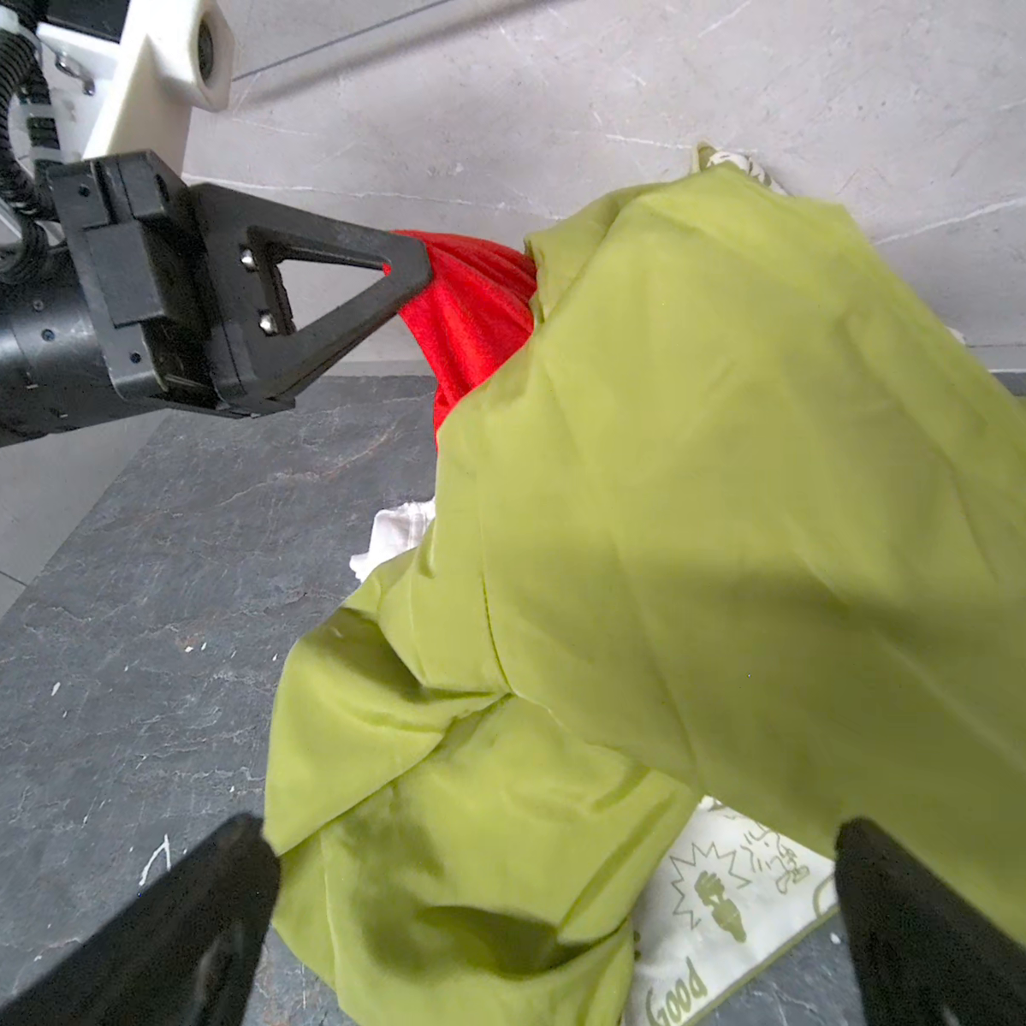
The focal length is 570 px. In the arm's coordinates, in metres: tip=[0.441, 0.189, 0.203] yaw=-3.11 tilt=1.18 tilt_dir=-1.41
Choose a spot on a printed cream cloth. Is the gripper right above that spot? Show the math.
Printed cream cloth: at (738, 892)
Where the gripper would land: (686, 942)
Gap right in the picture ≈ 0.022 m
Gap up in the picture ≈ 0.014 m
Picture right, in the arm's axes = (cos(yaw), sin(yaw)) = (cos(-3.11), sin(-3.11)) = (-1.000, -0.032)
Picture up, in the arm's axes = (-sin(yaw), cos(yaw)) = (0.032, -1.000)
Move = gap right × picture right + gap up × picture up = 0.022 × (-1.000, -0.032) + 0.014 × (0.032, -1.000) = (-0.022, -0.015) m
Target = tip + move = (0.441, 0.189) + (-0.022, -0.015) = (0.419, 0.174) m
Length of the move = √((-0.022)² + (-0.015)²) = 0.027 m
Lined up (within 0.02 m)? 0.027 ≥ 0.02, so no
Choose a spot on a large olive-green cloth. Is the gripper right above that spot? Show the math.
Large olive-green cloth: at (790, 572)
Where the gripper would land: (686, 942)
Gap right in the picture ≈ 0.063 m
Gap up in the picture ≈ 0.095 m
Picture right, in the arm's axes = (cos(yaw), sin(yaw)) = (cos(-3.11), sin(-3.11)) = (-1.000, -0.032)
Picture up, in the arm's axes = (-sin(yaw), cos(yaw)) = (0.032, -1.000)
Move = gap right × picture right + gap up × picture up = 0.063 × (-1.000, -0.032) + 0.095 × (0.032, -1.000) = (-0.060, -0.097) m
Target = tip + move = (0.441, 0.189) + (-0.060, -0.097) = (0.381, 0.092) m
Length of the move = √((-0.060)² + (-0.097)²) = 0.114 m
Lined up (within 0.02 m)? 0.114 ≥ 0.02, so no
